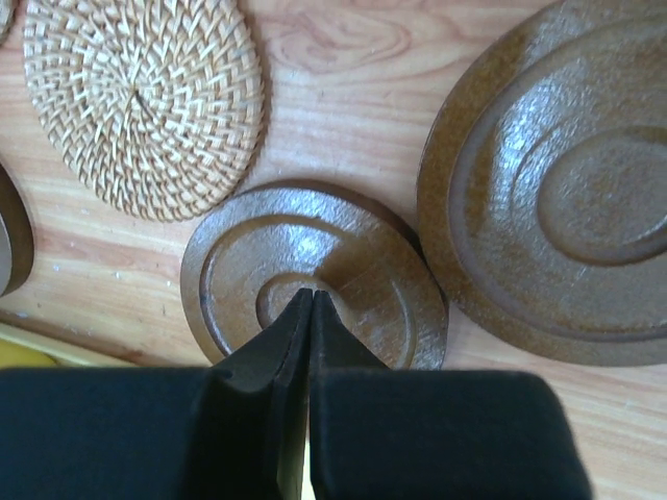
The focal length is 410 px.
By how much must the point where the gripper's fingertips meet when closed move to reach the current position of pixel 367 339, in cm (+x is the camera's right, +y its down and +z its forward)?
(2.0, 1.5, 0.5)

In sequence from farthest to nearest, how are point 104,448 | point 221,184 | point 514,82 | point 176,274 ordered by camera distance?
point 176,274
point 221,184
point 514,82
point 104,448

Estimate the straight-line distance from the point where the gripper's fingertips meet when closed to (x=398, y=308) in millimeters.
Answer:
31

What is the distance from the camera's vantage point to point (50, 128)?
0.16 metres

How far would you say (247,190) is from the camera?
15.3 cm

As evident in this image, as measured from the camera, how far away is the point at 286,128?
0.14m

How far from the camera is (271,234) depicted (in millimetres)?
148

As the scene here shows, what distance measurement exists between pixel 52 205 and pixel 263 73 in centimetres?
12.7

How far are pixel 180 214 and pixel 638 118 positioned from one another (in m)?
0.15

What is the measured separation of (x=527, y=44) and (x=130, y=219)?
16.2 centimetres

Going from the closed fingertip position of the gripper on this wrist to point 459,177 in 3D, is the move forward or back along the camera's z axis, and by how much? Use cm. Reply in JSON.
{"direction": "back", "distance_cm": 2.9}

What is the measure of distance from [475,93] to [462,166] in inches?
0.79

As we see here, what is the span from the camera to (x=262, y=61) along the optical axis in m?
0.13

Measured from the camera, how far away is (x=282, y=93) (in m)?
0.13

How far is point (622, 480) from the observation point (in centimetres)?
15.7

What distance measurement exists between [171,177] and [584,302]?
0.491ft

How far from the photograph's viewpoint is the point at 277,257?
5.99 inches

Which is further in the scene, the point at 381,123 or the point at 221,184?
the point at 221,184

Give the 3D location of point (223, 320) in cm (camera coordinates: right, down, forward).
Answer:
(-4.6, 3.2, 17.6)

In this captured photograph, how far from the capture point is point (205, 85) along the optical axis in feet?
0.45

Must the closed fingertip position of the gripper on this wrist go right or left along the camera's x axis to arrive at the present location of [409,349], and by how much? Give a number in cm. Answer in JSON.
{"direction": "right", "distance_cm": 3.5}

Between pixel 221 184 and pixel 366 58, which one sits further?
pixel 221 184

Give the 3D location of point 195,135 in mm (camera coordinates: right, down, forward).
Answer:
(-49, -40, 145)

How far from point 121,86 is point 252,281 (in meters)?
0.09

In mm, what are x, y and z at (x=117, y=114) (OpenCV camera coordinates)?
(-80, -50, 150)

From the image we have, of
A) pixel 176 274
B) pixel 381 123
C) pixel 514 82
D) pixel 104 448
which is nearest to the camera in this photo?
pixel 104 448

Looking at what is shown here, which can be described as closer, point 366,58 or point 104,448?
point 104,448
